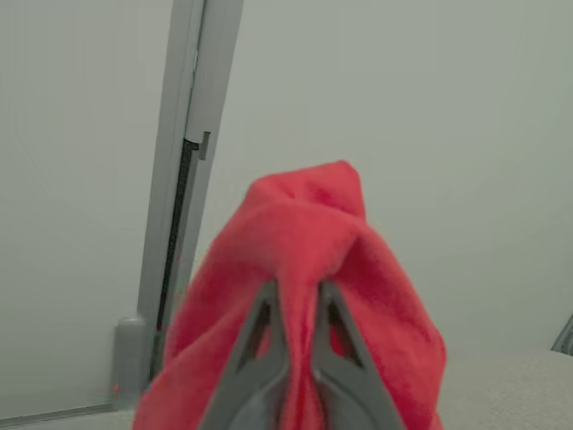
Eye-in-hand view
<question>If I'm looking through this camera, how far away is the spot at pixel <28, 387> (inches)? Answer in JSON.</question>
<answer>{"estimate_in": 25.1}</answer>
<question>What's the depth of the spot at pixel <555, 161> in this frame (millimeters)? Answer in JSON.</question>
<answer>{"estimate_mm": 863}</answer>
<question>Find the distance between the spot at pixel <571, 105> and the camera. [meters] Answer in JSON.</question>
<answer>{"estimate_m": 0.817}</answer>
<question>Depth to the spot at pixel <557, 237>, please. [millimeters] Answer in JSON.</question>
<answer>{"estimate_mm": 925}</answer>
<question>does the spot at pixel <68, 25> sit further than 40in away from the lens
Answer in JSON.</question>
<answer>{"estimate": false}</answer>
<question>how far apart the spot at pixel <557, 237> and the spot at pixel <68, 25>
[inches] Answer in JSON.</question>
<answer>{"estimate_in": 34.9}</answer>
